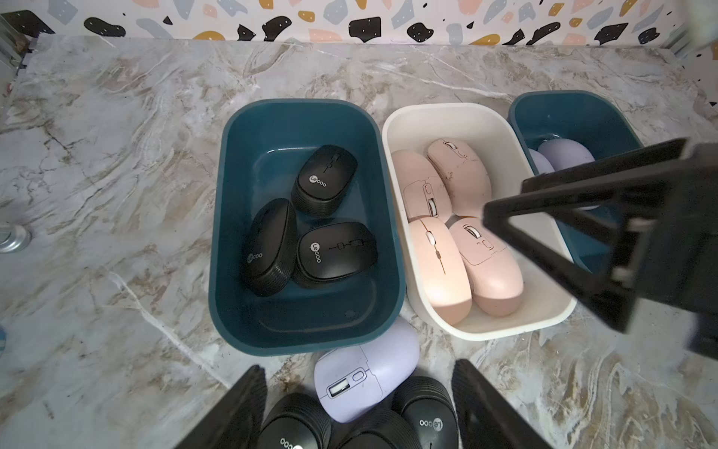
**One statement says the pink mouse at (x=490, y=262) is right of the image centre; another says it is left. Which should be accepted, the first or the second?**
the first

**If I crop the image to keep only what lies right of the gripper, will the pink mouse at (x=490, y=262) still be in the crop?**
yes

